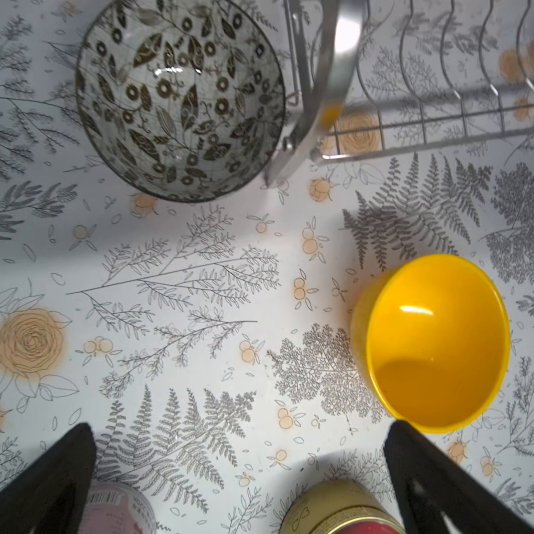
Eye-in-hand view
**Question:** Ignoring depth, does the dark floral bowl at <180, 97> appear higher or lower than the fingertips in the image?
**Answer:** Higher

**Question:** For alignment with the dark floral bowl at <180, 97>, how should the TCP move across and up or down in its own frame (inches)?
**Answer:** Left by 1.6 in and up by 3.6 in

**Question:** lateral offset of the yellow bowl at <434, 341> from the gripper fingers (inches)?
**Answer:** Right by 6.4 in

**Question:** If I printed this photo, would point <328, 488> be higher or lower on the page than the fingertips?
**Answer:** Lower

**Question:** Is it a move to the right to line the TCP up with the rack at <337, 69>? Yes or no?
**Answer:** Yes

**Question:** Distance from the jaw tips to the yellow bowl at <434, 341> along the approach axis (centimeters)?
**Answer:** 13.3 cm

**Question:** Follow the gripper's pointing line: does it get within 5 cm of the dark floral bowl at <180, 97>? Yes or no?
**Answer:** No

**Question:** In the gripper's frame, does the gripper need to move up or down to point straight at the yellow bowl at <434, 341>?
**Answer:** Down

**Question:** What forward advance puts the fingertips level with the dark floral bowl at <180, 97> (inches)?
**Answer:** 7.2 in

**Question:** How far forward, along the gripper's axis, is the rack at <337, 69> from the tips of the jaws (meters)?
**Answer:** 0.077 m

